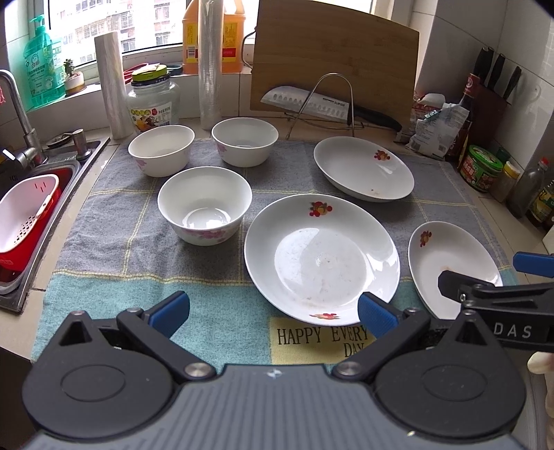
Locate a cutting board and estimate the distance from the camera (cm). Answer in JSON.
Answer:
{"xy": [332, 59], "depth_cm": 41.5}

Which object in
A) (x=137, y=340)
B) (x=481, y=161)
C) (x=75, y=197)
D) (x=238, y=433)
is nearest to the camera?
(x=238, y=433)

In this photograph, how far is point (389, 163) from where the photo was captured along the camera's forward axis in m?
0.447

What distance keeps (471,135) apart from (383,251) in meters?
0.494

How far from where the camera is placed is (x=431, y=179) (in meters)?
0.467

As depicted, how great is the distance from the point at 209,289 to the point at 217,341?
60 millimetres

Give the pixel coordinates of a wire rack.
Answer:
(312, 92)

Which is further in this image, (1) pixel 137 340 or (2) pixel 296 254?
(2) pixel 296 254

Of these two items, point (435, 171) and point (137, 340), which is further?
point (435, 171)

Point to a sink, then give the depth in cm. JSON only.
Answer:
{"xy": [70, 168], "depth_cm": 41.1}

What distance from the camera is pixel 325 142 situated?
442 mm

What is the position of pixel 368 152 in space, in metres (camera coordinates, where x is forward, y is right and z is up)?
(0.464, 0.183, 0.155)

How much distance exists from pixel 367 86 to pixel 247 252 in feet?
1.400

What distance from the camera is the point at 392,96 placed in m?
0.458

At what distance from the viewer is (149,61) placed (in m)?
0.505

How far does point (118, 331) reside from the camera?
3.24 inches

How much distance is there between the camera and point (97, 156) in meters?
0.427

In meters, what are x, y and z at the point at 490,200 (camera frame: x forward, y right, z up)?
(0.462, 0.525, 0.079)

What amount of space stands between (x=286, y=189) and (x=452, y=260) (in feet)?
0.918

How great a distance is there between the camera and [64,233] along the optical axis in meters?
0.298
